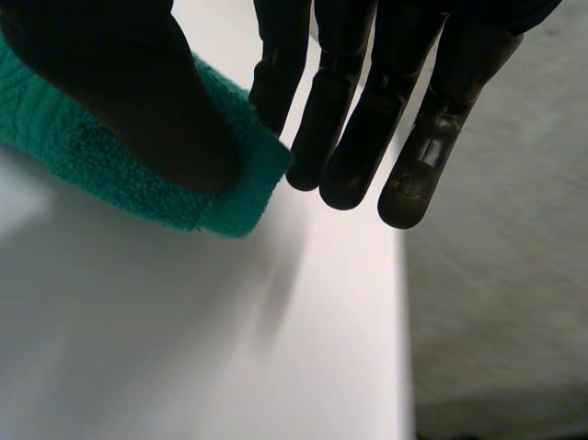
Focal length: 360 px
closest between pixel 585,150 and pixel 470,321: pixel 585,150
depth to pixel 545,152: 62.1 centimeters
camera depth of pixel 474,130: 62.5 centimeters
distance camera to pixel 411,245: 79.8 centimeters
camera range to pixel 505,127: 61.0 centimeters
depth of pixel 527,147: 62.2 centimeters
